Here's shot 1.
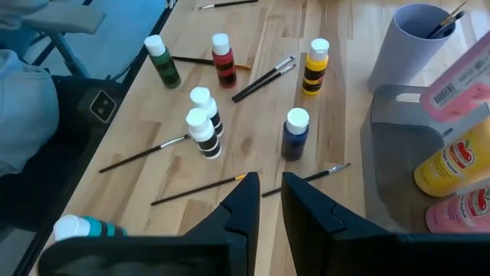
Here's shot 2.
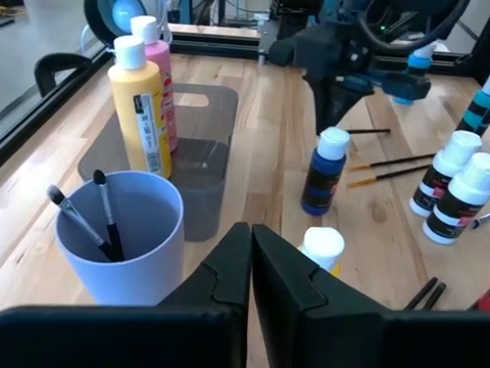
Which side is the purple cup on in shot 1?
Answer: right
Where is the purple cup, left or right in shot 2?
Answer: left
